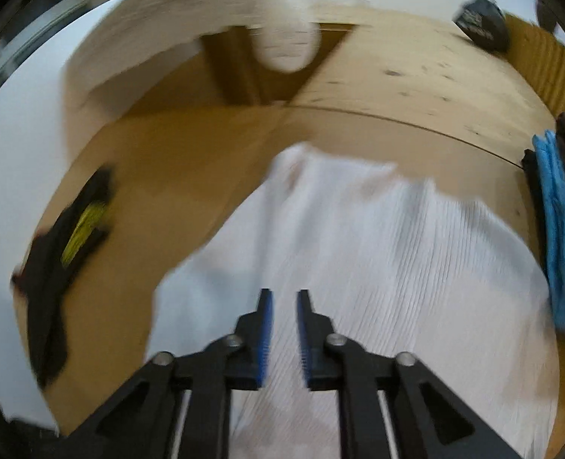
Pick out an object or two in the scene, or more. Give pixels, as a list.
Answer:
- black cap (480,18)
- sweater (377,255)

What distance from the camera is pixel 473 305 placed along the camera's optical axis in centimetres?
15.2

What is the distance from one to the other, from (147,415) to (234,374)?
0.033 meters

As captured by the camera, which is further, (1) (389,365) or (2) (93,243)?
(2) (93,243)

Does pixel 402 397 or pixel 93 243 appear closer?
pixel 402 397

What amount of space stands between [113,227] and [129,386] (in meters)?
0.354

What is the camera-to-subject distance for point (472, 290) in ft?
0.520

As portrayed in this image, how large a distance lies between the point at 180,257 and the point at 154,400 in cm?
22.3

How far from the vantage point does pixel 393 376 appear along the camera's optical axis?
0.061m

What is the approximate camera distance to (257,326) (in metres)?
0.090

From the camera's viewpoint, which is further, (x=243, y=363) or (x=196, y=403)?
(x=243, y=363)

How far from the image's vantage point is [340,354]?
0.232ft

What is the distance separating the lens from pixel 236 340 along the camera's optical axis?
0.078m

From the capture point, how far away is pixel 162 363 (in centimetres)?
6.4

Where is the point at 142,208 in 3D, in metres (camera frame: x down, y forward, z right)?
(-0.034, 0.312, -0.218)

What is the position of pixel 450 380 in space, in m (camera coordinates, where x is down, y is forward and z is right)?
(0.126, 0.124, 0.143)

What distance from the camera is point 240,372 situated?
6.6cm
